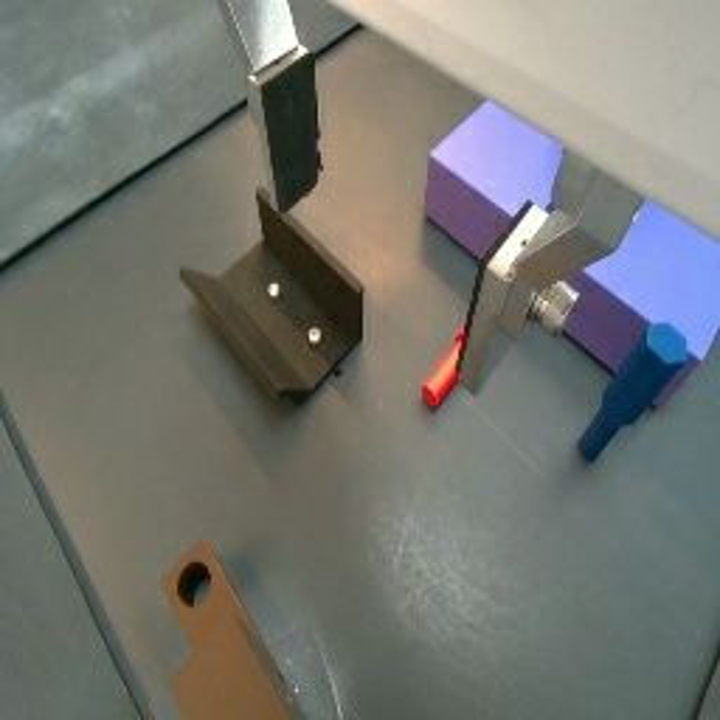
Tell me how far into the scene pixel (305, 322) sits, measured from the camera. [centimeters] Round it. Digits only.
36

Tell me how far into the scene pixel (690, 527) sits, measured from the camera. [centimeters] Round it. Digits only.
29

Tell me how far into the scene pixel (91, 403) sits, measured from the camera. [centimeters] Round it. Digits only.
33

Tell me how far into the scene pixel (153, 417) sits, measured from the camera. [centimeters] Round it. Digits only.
33

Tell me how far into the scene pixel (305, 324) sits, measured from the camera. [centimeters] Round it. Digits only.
36

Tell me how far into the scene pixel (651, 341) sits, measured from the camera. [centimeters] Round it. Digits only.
24

